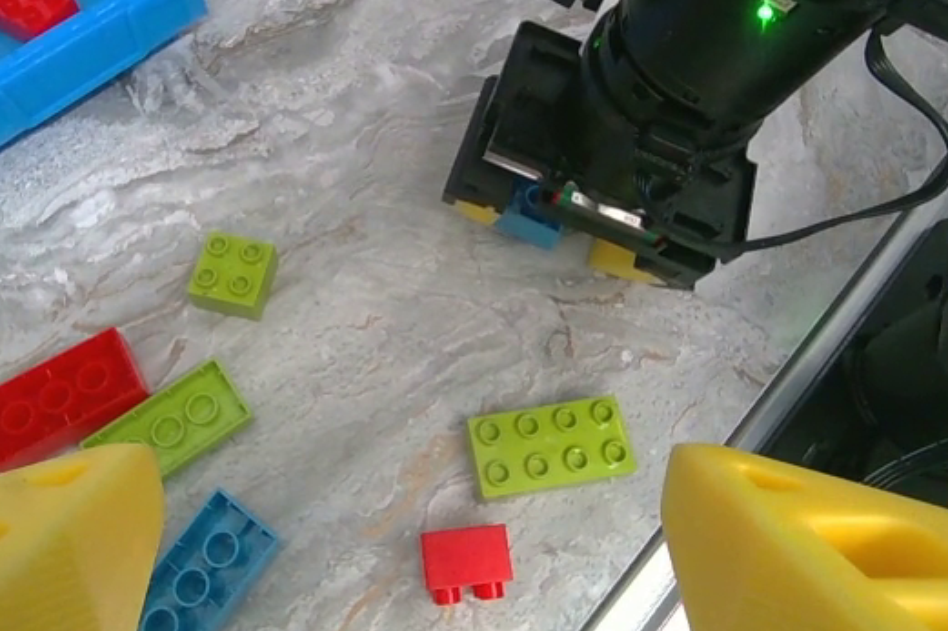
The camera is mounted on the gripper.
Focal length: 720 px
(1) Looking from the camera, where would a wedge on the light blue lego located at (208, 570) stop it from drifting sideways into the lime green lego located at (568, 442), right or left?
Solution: Right.
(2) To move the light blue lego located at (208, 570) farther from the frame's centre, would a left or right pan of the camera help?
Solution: Right.
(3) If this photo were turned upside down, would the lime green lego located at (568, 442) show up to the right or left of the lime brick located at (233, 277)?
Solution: Left.
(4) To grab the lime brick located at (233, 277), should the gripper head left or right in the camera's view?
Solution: Left.
